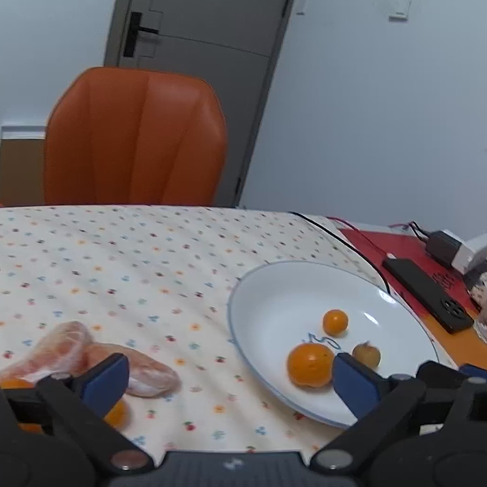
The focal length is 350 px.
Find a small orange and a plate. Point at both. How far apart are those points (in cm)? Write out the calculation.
Small orange: at (310, 360), depth ~ 25.6 cm
Plate: at (279, 302), depth ~ 34.6 cm
Offset across the image ~ 3.9 cm
Depth offset = 34.6 - 25.6 = 9.0 cm
Straight-line distance = sqrt(offset across the image**2 + depth offset**2) = sqrt(3.9**2 + 9.0**2) = 9.8 cm
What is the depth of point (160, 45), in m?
1.425
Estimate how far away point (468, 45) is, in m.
0.658
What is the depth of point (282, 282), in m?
0.354
